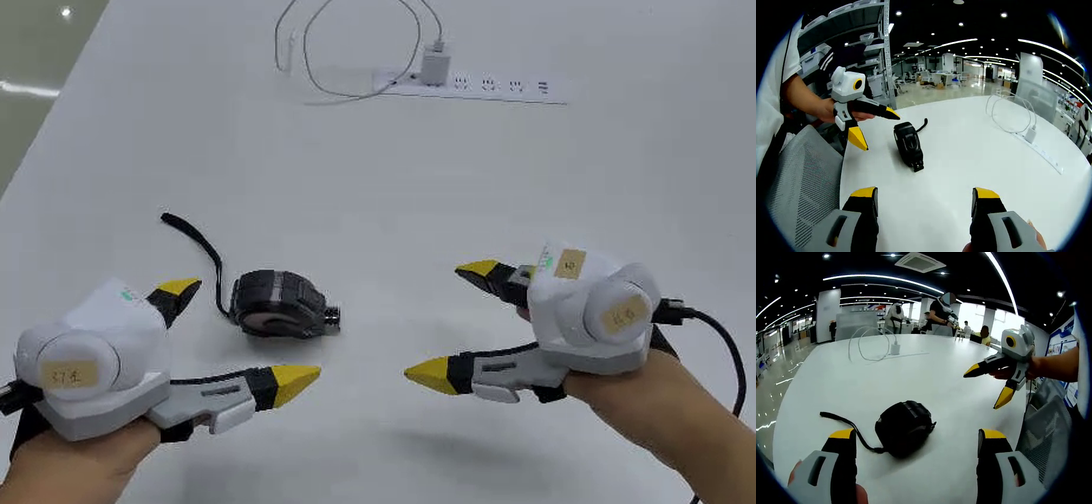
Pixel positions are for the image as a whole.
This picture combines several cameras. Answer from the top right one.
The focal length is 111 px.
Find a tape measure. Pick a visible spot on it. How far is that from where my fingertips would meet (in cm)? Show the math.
Where the fingertips would meet: at (929, 184), depth ~ 12.5 cm
Tape measure: at (909, 144), depth ~ 22.8 cm
Forward = object depth - fingertip depth = 22.8 - 12.5 = 10.3 cm
Right of the fingertips ~ -3.8 cm
Down from the fingertips ~ -3.8 cm
Distance = sqrt(forward**2 + right**2 + down**2) = sqrt(10.3**2 + (-3.8)**2 + (-3.8)**2) = 11.6 cm
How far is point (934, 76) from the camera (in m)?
4.116
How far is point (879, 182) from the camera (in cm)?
21.0
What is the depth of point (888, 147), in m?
0.307
